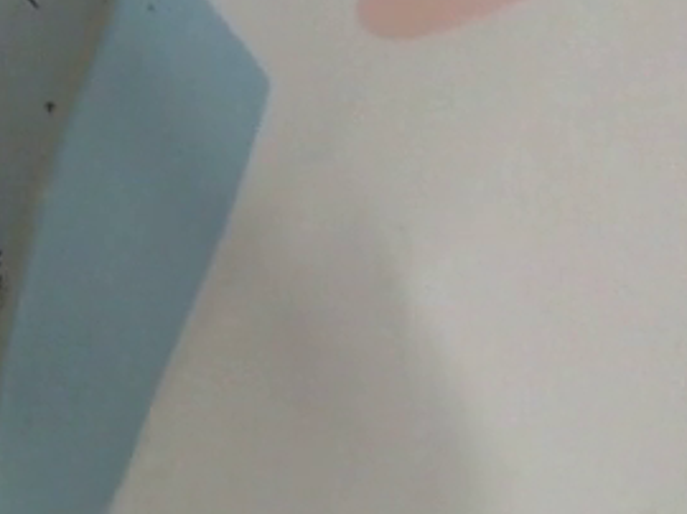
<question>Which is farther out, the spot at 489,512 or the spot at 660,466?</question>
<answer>The spot at 660,466 is further.</answer>
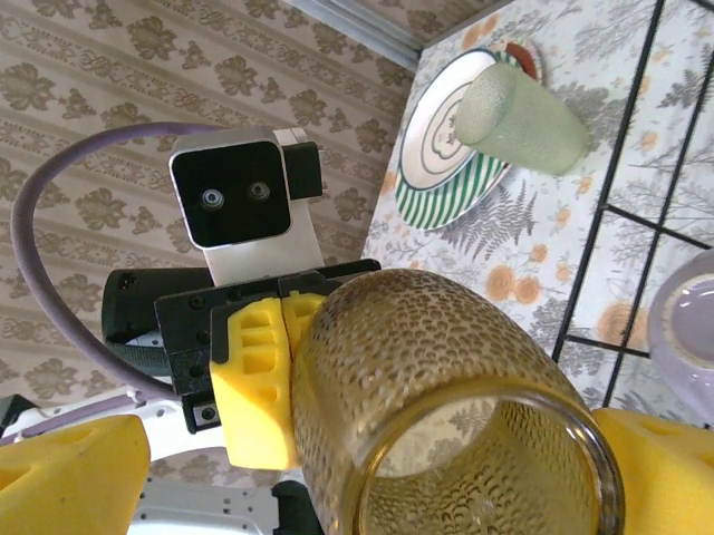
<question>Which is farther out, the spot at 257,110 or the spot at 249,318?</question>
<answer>The spot at 257,110 is further.</answer>
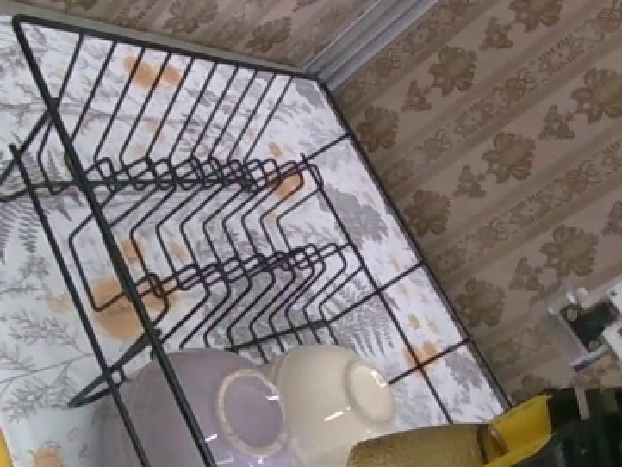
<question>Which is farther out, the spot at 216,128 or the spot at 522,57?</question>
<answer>The spot at 522,57 is further.</answer>
